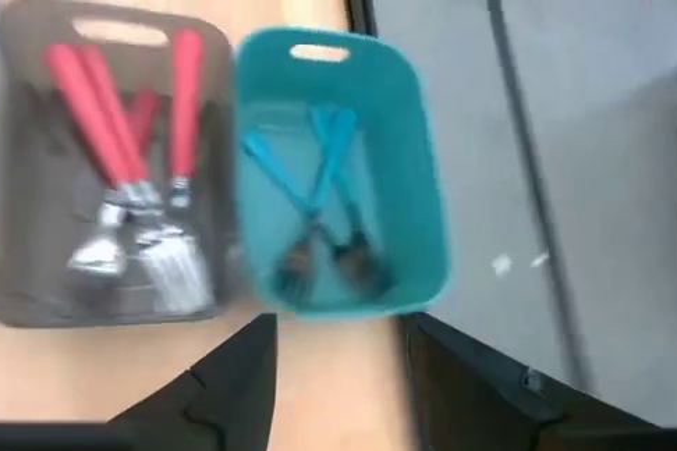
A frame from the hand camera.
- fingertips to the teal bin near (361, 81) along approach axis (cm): 29
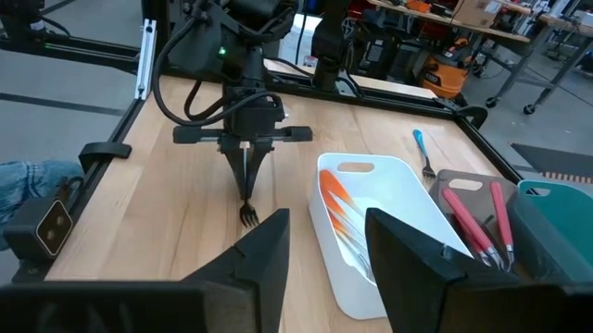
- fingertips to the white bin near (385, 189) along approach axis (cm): 31
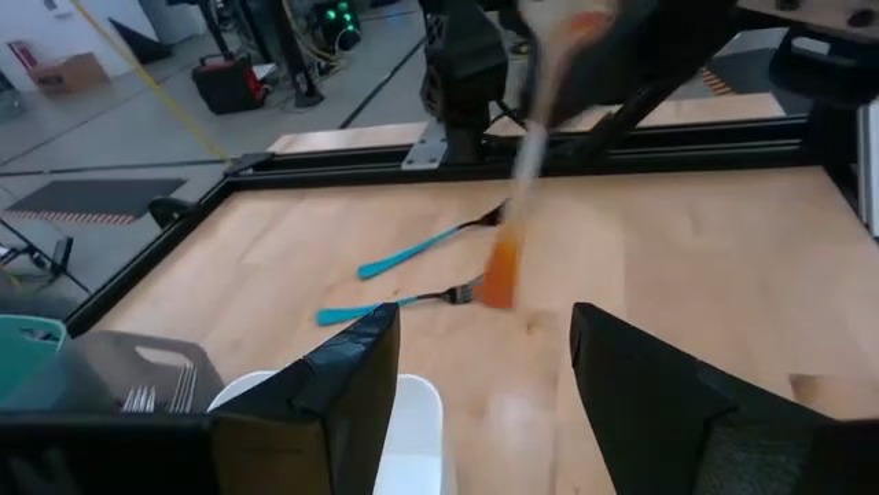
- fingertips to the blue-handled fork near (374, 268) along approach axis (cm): 32
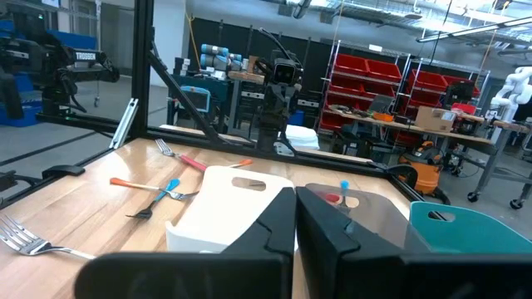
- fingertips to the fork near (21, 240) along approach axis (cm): 16
